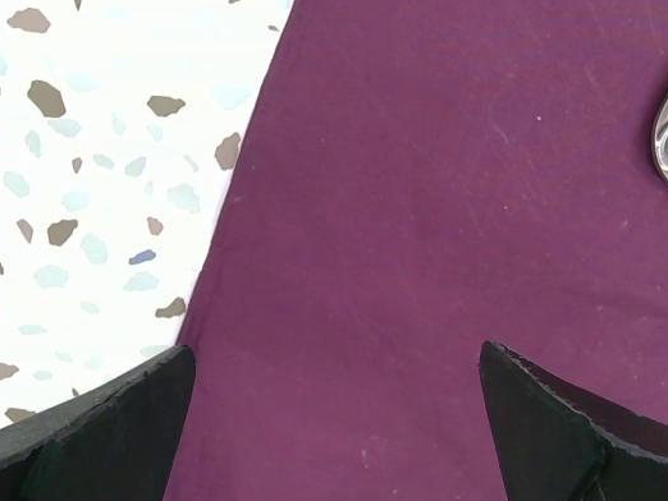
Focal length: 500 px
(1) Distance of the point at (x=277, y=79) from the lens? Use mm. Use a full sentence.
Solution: In camera coordinates, the point at (x=277, y=79) has a depth of 265 millimetres.
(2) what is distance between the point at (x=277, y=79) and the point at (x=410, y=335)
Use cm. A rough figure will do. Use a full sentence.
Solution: A straight line from the point at (x=277, y=79) to the point at (x=410, y=335) would be 16 centimetres long.
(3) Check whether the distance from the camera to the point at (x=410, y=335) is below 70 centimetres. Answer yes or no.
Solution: yes
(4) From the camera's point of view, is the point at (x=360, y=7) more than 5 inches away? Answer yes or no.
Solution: yes
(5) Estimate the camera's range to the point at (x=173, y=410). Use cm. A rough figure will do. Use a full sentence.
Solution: From the viewpoint of this photo, the point at (x=173, y=410) is 13 centimetres away.
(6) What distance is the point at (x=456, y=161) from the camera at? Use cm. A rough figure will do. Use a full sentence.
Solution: In this image, the depth of the point at (x=456, y=161) is roughly 27 centimetres.
